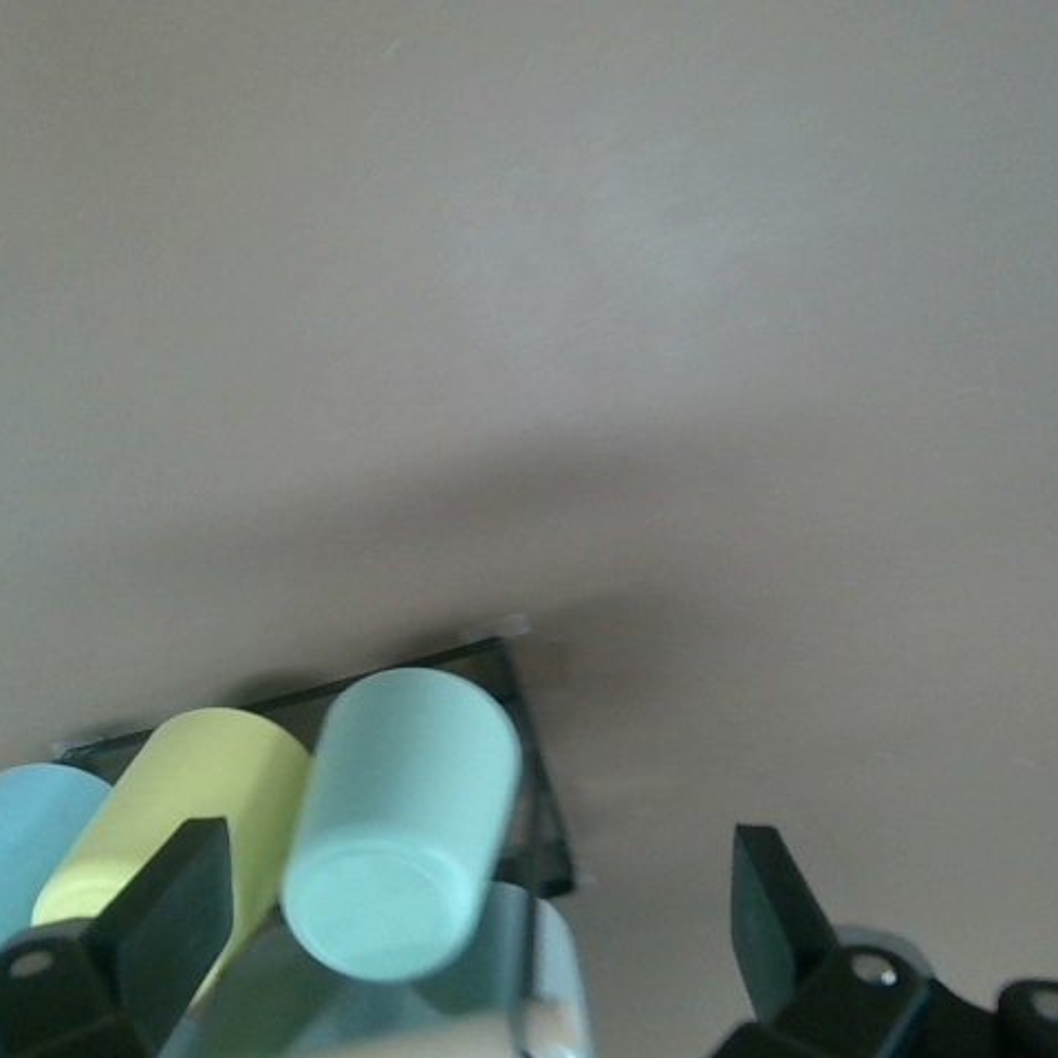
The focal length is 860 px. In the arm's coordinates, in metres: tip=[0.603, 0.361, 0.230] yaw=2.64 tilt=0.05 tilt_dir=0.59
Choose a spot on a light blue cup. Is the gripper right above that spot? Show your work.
Light blue cup: at (400, 827)
Going straight down, the gripper lands at: (528, 580)
Error right in the picture ≈ -0.034 m
Error up in the picture ≈ -0.040 m
Picture right, in the arm's axes = (cos(yaw), sin(yaw)) = (cos(2.64), sin(2.64)) = (-0.877, 0.481)
Picture up, in the arm's axes = (-sin(yaw), cos(yaw)) = (-0.481, -0.877)
Move = error right × picture right + error up × picture up = -0.034 × (-0.877, 0.481) + (-0.040) × (-0.481, -0.877) = (0.049, 0.019) m
Goal = tip + move = (0.603, 0.361) + (0.049, 0.019) = (0.652, 0.380) m
Length of the move = √(0.049² + 0.019²) = 0.053 m
Lined up (within 0.02 m)? 0.053 ≥ 0.02, so no
